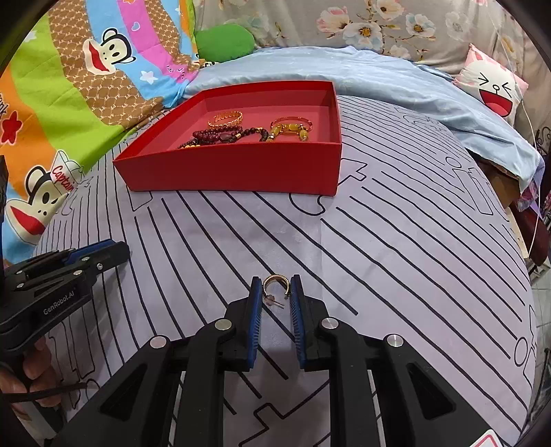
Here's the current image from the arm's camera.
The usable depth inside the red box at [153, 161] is 0.050 m.
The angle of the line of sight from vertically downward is 41 degrees.
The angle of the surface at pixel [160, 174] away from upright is 3 degrees.
